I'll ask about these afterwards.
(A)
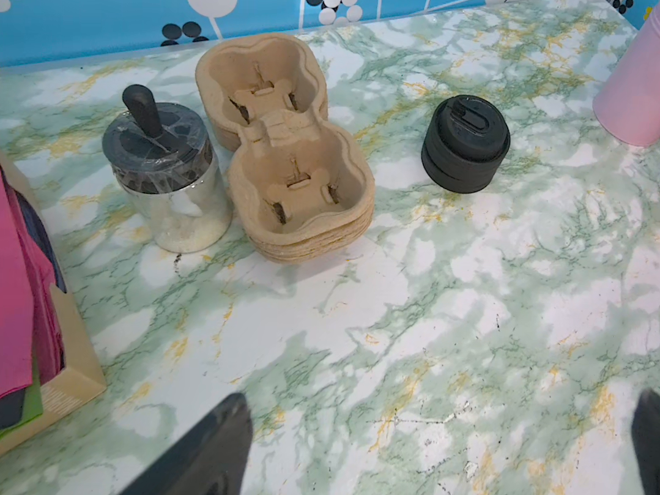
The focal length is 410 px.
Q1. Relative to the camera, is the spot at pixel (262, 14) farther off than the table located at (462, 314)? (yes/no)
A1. Yes

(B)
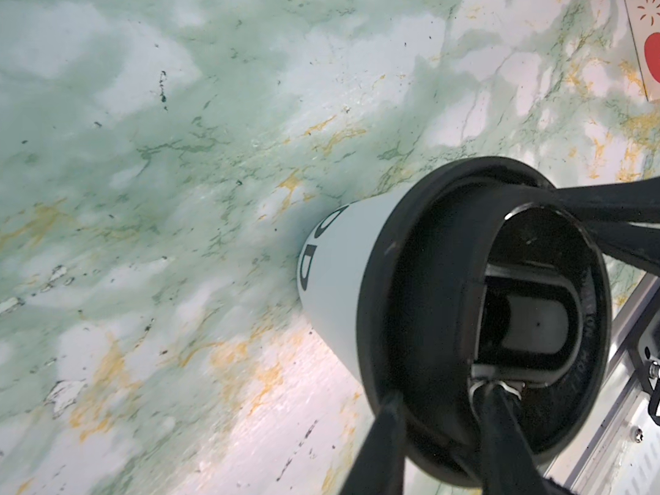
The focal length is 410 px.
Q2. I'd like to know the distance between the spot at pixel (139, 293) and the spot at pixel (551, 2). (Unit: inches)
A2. 11.5 inches

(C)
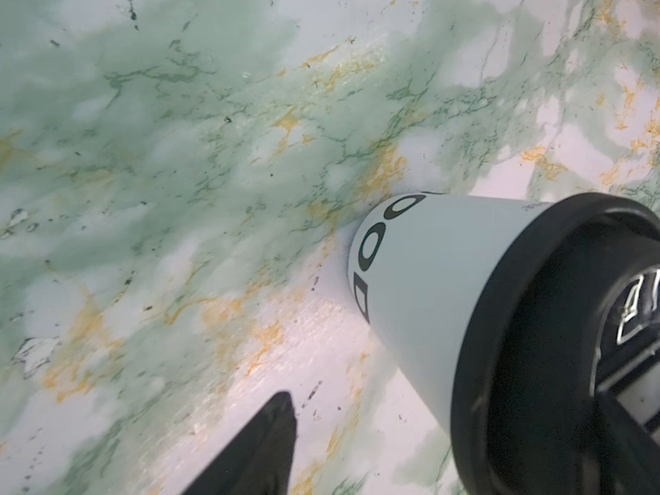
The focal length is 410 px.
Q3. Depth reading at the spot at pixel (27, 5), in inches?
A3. 5.8 inches

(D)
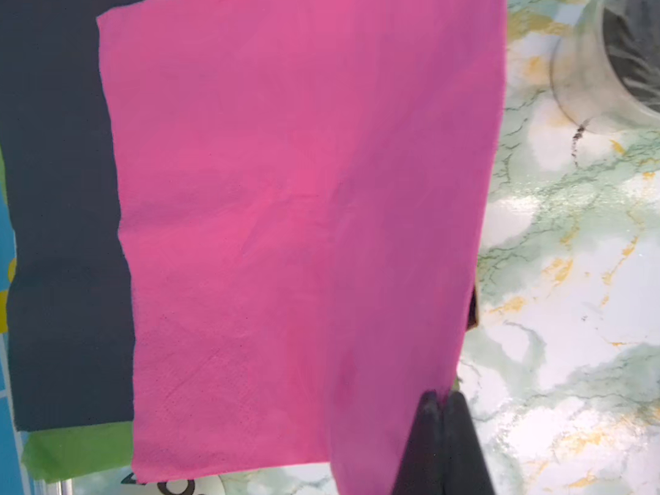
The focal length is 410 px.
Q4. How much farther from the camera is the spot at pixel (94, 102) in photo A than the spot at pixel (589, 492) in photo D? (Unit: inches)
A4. 10.0 inches

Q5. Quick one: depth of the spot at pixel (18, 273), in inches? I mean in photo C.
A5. 6.4 inches

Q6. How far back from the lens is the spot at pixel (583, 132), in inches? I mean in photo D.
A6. 7.5 inches

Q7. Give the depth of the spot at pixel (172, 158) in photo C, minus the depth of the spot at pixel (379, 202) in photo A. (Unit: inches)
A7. -10.3 inches

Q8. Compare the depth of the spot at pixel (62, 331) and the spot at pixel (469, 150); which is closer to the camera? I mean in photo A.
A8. The spot at pixel (62, 331)

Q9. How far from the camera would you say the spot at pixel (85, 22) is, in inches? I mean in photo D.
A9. 8.3 inches

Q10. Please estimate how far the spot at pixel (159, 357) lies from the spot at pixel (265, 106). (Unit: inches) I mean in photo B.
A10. 4.2 inches

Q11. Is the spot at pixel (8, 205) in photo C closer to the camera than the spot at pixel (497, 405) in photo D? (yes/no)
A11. Yes

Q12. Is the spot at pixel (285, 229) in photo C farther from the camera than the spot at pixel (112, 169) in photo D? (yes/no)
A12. No

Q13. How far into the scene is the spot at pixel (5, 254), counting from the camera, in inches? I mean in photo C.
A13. 6.4 inches

